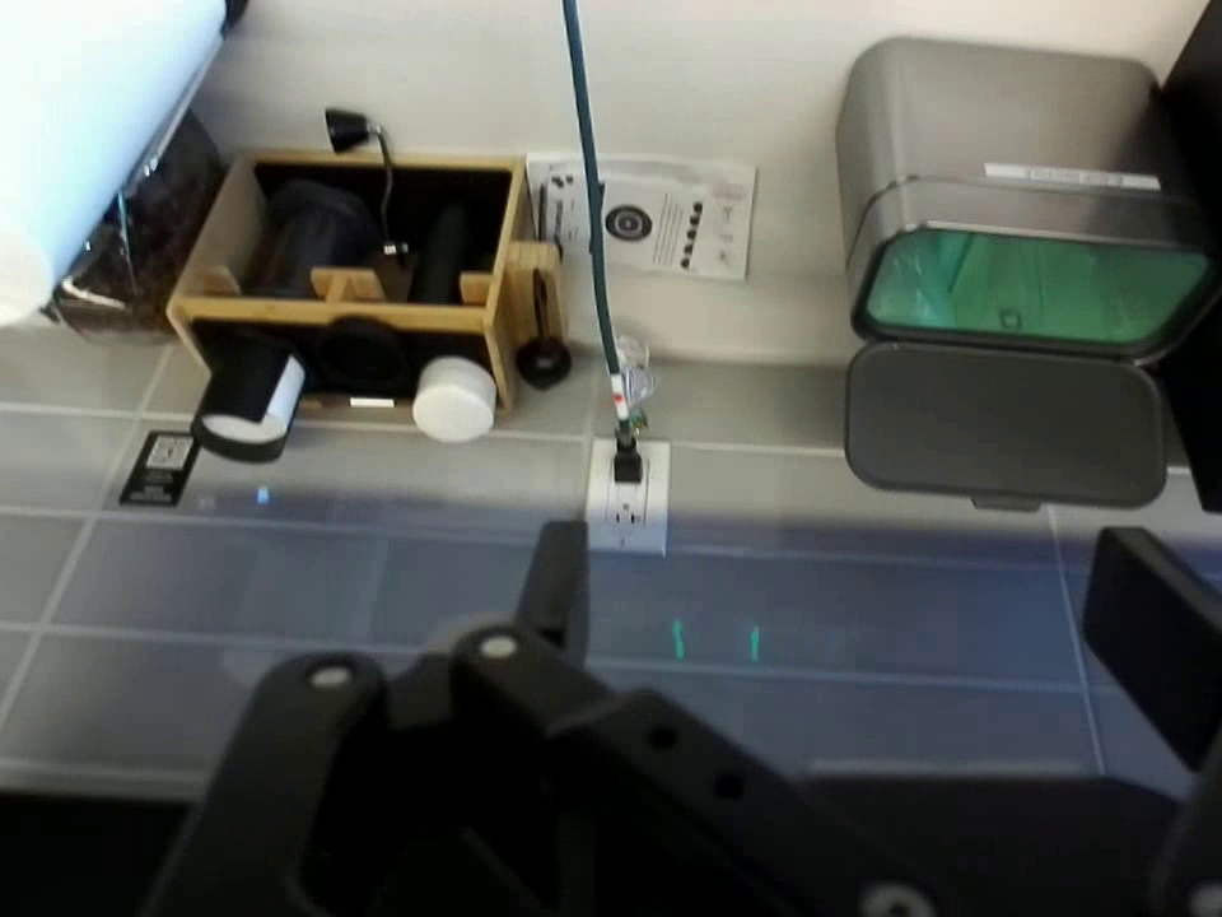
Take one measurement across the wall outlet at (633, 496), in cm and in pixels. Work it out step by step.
Real size ≈ 6.8 cm
Endpoints: (587, 494), (668, 498)
Size in pixels = √((668 - 587)² + (498 - 494)²) = 81 px
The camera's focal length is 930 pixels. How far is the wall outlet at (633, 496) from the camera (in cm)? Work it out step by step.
Distance from the camera = focal length × real size / size in pixels = 930 × 6.8 / 81 = 78.1 cm
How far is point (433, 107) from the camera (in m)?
0.783
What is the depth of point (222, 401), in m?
0.702
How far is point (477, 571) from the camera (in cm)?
74.2
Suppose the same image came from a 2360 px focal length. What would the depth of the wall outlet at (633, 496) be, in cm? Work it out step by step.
Distance from the camera = focal length × real size / size in pixels = 2360 × 6.8 / 81 = 198.1 cm
